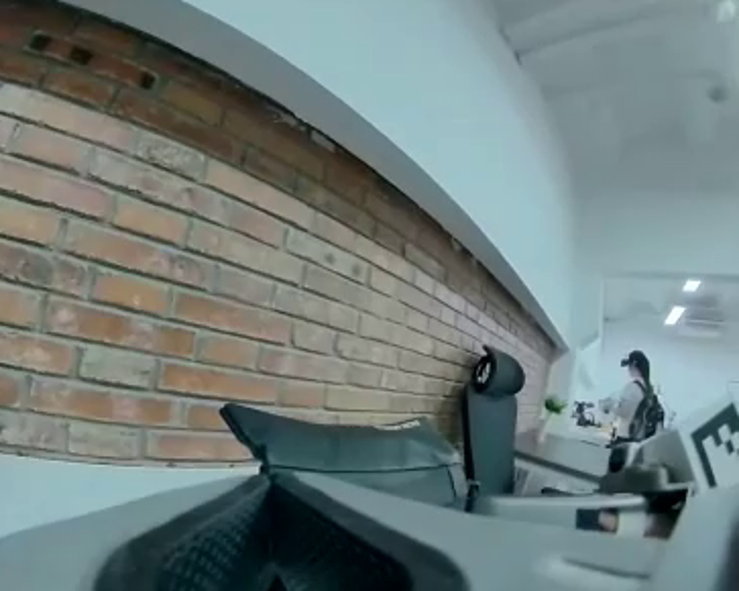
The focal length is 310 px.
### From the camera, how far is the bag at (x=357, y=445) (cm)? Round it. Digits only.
26

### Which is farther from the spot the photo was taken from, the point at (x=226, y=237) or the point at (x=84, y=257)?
point at (x=226, y=237)

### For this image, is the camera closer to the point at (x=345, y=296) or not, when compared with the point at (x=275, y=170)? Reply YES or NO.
NO

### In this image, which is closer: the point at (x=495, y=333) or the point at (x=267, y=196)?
point at (x=267, y=196)

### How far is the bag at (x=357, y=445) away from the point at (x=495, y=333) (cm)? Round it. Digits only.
127

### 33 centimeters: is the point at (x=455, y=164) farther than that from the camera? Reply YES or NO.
YES

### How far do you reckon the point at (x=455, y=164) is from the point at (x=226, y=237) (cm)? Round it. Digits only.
60

